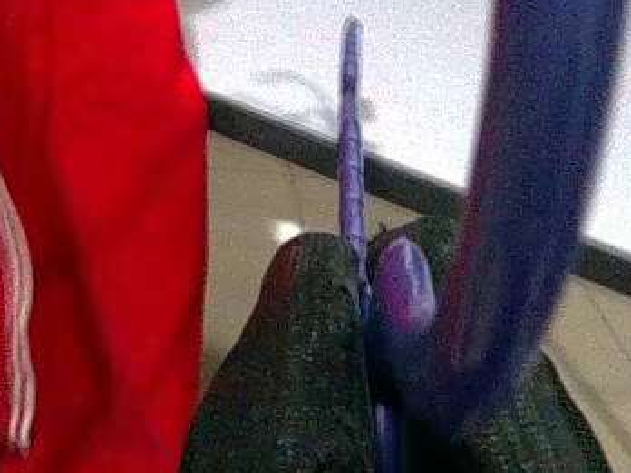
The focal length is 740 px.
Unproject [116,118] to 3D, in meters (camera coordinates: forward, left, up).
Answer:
(0.272, 0.075, 0.045)

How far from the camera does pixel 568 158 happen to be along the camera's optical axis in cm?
6.1

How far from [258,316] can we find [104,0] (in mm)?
219

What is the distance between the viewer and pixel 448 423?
64 mm

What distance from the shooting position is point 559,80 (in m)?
0.060

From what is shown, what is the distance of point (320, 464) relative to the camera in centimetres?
5.8

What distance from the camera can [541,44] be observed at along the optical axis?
0.059 meters

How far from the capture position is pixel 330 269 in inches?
3.14

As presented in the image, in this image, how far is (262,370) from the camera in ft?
0.220

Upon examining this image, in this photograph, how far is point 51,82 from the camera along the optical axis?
0.261m

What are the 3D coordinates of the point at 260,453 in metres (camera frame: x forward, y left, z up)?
(0.060, 0.005, -0.017)

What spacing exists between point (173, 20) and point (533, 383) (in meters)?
0.244
